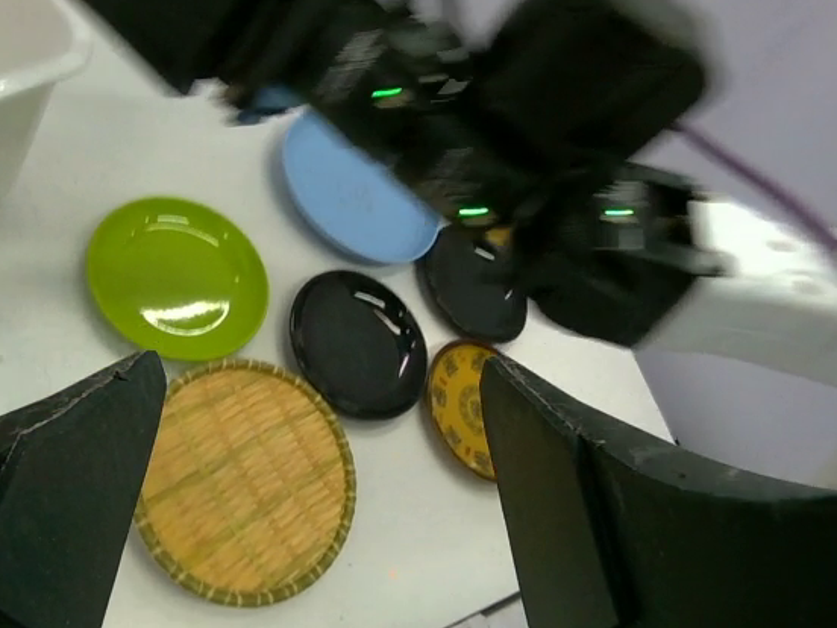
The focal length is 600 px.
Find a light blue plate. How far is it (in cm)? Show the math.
Location: (346, 194)
Edges: (284, 146), (420, 255)
Apparent size = √((420 − 284)² + (255 − 146)²) = 174 px
True size ≈ 18.7 cm
Depth = focal length × true size ÷ apparent size = 600 × 18.7 ÷ 174 = 64.5 cm
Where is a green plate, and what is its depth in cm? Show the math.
Location: (178, 279)
Edges: (111, 212), (243, 344)
Apparent size = √((243 − 111)² + (344 − 212)²) = 187 px
True size ≈ 15.0 cm
Depth = focal length × true size ÷ apparent size = 600 × 15.0 ÷ 187 = 48.1 cm
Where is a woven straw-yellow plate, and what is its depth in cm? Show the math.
Location: (246, 507)
Edges: (220, 603), (282, 370)
Apparent size = √((282 − 220)² + (603 − 370)²) = 241 px
True size ≈ 17.5 cm
Depth = focal length × true size ÷ apparent size = 600 × 17.5 ÷ 241 = 43.6 cm
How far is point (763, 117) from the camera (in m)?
0.730
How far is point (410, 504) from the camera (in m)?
0.520
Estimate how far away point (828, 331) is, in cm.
25.5
